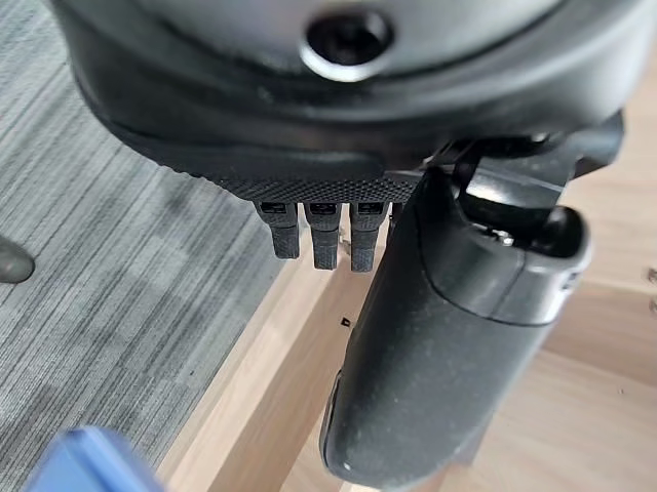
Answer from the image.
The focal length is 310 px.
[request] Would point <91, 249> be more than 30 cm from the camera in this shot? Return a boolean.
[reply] True
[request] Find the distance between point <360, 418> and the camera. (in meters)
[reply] 0.079
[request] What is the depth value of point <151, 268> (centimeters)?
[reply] 61.4
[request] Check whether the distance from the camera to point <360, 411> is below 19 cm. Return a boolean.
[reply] True
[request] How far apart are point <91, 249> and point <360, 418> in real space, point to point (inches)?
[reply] 26.1
